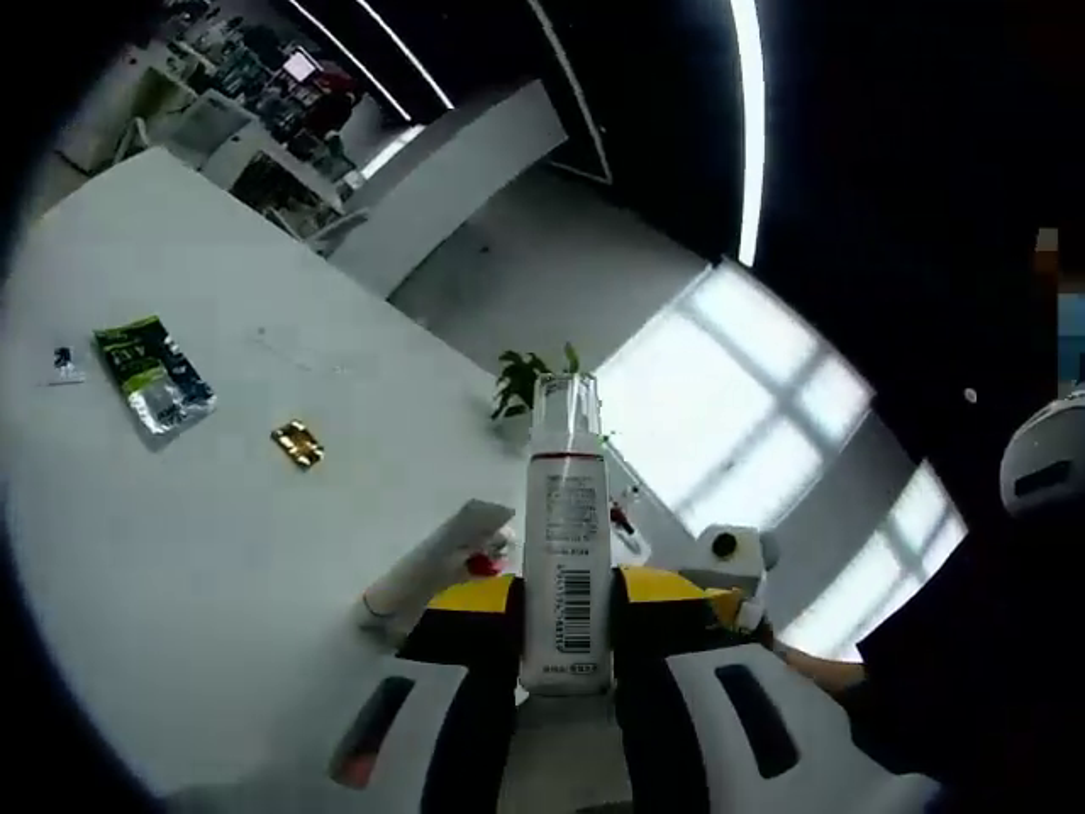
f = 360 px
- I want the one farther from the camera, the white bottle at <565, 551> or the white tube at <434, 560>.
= white tube
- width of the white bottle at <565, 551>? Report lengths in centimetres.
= 2.6
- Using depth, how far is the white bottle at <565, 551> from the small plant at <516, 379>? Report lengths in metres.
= 1.060
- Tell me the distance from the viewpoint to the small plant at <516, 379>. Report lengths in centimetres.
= 114.7
